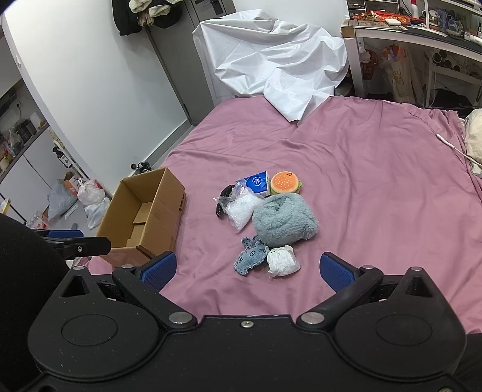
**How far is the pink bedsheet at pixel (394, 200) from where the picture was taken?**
0.348m

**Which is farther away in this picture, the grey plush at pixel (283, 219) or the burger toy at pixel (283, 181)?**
The burger toy

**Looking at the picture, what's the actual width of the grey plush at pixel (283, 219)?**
0.090m

